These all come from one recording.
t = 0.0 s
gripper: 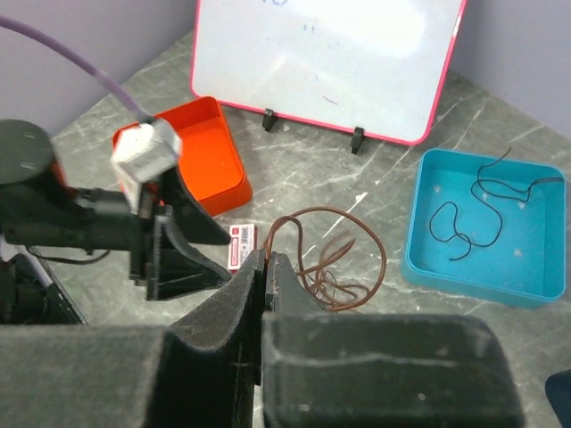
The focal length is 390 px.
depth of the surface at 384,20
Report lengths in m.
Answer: 0.541 m
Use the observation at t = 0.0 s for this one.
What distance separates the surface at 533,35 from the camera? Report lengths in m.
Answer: 0.523 m
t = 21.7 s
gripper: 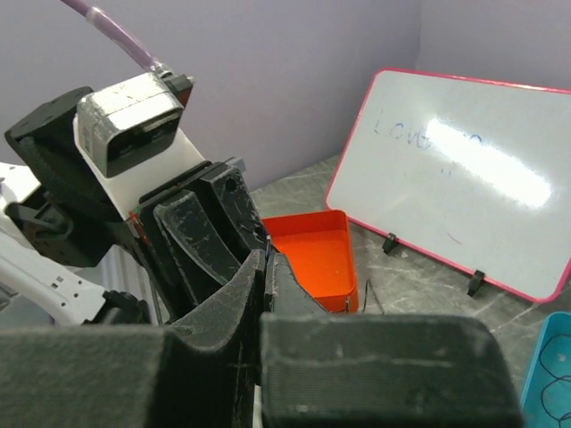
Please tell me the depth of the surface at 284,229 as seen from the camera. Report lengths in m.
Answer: 0.752 m
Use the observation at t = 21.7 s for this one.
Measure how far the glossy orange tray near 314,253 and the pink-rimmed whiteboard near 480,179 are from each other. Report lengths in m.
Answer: 0.307 m
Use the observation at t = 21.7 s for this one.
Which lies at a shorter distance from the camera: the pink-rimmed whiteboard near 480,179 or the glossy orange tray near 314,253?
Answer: The pink-rimmed whiteboard
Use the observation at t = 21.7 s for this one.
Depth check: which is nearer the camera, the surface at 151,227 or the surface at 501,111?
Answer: The surface at 151,227
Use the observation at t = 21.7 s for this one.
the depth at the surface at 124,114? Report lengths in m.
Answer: 0.171 m
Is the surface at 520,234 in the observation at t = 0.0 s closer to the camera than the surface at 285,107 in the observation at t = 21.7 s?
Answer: Yes
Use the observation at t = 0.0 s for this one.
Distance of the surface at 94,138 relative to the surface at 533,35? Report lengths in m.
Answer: 0.722 m
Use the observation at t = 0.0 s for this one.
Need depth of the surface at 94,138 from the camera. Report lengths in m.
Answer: 0.705 m
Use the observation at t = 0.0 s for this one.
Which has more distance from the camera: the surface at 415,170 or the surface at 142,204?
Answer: The surface at 415,170
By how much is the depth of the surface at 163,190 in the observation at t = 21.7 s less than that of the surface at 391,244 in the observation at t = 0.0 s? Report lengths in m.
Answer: 0.339 m
